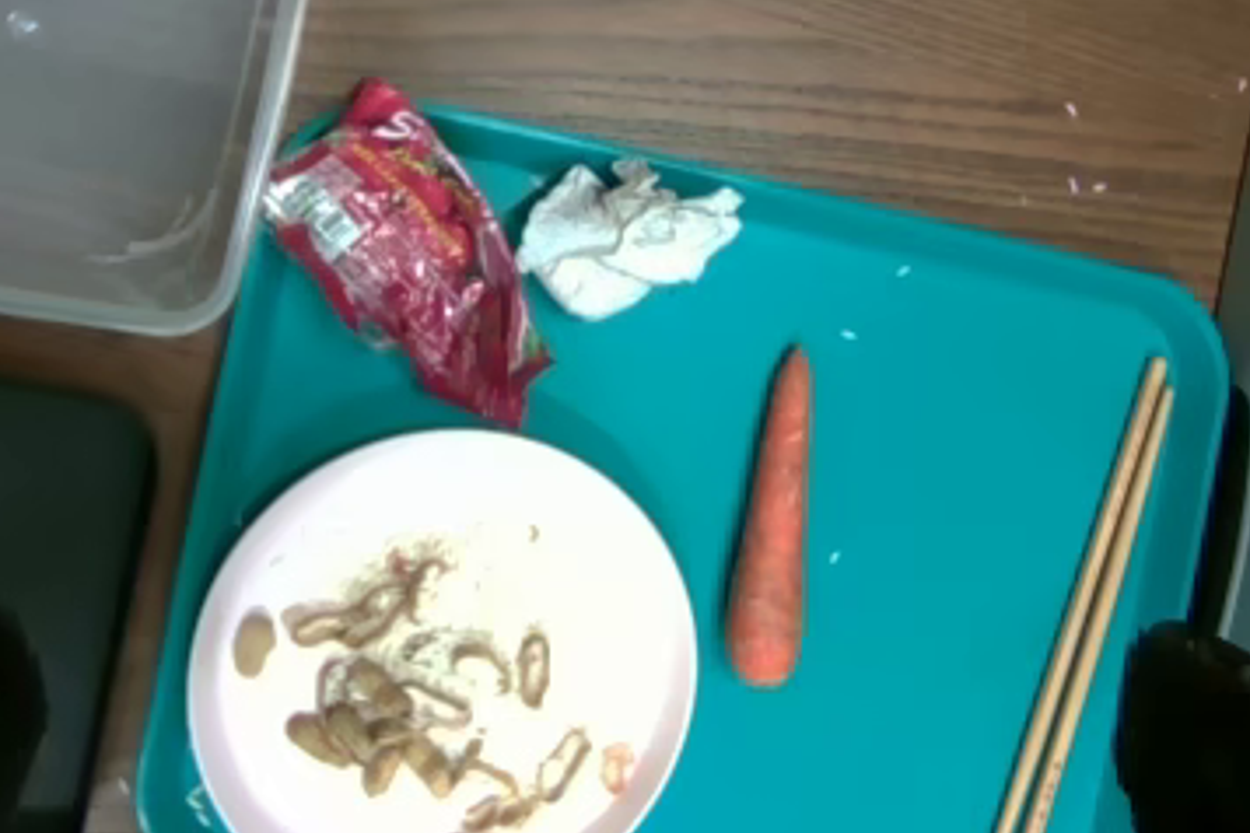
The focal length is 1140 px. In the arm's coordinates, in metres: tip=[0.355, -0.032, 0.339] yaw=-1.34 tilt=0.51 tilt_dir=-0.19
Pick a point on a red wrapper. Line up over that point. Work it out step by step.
Red wrapper: pixel (379, 218)
Going straight down, the gripper lands at: (373, 354)
Error right in the picture ≈ 0.001 m
Error up in the picture ≈ 0.050 m
Picture right, in the arm's axes = (cos(yaw), sin(yaw)) = (cos(-1.34), sin(-1.34)) = (0.229, -0.973)
Picture up, in the arm's axes = (-sin(yaw), cos(yaw)) = (0.973, 0.229)
Move = error right × picture right + error up × picture up = 0.001 × (0.229, -0.973) + 0.050 × (0.973, 0.229) = (0.049, 0.010) m
Goal = tip + move = (0.355, -0.032) + (0.049, 0.010) = (0.404, -0.022) m
Length of the move = √(0.049² + 0.010²) = 0.050 m
Lined up to begin with (within 0.02 m)? 0.050 ≥ 0.02, so no
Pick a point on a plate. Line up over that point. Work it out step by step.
Plate: pixel (474, 498)
Going straight down, the gripper lands at: (373, 354)
Error right in the picture ≈ 0.038 m
Error up in the picture ≈ -0.054 m
Picture right, in the arm's axes = (cos(yaw), sin(yaw)) = (cos(-1.34), sin(-1.34)) = (0.229, -0.973)
Picture up, in the arm's axes = (-sin(yaw), cos(yaw)) = (0.973, 0.229)
Move = error right × picture right + error up × picture up = 0.038 × (0.229, -0.973) + (-0.054) × (0.973, 0.229) = (-0.044, -0.049) m
Goal = tip + move = (0.355, -0.032) + (-0.044, -0.049) = (0.311, -0.081) m
Length of the move = √((-0.044)² + (-0.049)²) = 0.066 m
Lined up to begin with (within 0.02 m)? 0.066 ≥ 0.02, so no
